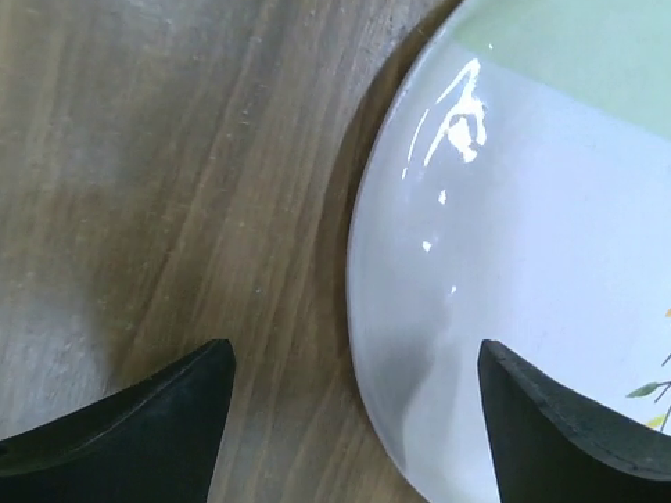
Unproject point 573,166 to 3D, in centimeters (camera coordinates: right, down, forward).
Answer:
(7.2, -2.6, 16.1)

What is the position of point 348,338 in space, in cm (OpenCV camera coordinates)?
(0.4, 2.7, 16.6)

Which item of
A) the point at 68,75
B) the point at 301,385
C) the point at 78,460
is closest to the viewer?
the point at 78,460

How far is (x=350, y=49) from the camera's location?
151 millimetres

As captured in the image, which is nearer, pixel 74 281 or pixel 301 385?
pixel 74 281

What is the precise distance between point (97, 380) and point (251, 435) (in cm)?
4.6

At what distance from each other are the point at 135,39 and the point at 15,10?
0.081ft

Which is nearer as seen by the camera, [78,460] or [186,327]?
[78,460]

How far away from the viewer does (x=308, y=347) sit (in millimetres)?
163

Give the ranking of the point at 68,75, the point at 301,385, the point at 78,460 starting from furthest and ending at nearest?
the point at 301,385 > the point at 68,75 > the point at 78,460

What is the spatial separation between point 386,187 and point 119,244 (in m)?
0.070

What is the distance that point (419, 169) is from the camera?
147 mm

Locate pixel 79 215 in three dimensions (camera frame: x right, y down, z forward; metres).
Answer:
(-0.063, -0.009, 0.140)

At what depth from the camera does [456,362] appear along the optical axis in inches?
6.29

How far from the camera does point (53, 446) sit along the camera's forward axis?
8.0 cm

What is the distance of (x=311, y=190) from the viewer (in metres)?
0.155

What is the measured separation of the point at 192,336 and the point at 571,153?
0.123 m

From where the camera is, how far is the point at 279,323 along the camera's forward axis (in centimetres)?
15.9

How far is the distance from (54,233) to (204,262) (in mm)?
36

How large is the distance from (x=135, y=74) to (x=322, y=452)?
12.0cm

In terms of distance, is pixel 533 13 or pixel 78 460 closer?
pixel 78 460

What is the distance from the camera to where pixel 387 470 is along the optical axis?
178 millimetres

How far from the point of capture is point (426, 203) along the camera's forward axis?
5.86 inches
